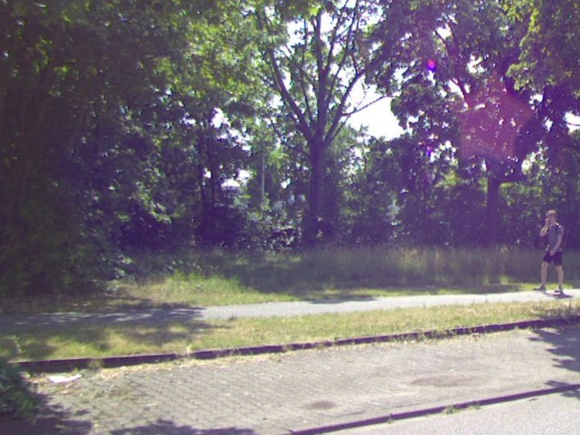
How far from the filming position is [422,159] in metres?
40.1

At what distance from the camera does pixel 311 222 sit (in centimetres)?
2880

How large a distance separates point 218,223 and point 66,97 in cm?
1373

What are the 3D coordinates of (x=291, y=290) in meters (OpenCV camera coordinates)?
(0.07, 1.38, 16.45)

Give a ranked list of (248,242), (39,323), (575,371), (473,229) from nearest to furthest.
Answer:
(575,371) → (39,323) → (248,242) → (473,229)

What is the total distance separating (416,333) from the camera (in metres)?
11.1

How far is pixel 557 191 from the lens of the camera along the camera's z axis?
38.8 m

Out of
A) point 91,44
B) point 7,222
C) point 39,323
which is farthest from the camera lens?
point 7,222

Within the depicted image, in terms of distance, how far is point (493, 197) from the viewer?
113ft

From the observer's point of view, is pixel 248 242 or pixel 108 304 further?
pixel 248 242

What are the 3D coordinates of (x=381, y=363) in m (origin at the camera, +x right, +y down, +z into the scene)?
(1.07, 1.62, 9.37)

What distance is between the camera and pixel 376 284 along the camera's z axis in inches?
698

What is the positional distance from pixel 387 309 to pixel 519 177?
2244 centimetres

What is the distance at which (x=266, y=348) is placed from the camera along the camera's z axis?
9824 mm

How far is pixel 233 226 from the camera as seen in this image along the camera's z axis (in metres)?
29.5

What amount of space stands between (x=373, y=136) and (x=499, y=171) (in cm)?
673

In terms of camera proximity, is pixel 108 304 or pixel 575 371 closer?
pixel 575 371

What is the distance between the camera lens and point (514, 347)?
33.9 ft

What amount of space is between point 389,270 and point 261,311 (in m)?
6.43

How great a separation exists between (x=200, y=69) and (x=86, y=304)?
13.9ft

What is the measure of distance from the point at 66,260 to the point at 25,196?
10.1 ft

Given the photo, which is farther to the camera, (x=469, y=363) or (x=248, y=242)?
(x=248, y=242)

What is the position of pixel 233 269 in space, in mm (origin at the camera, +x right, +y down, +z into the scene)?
(-1235, 1153, 19290)
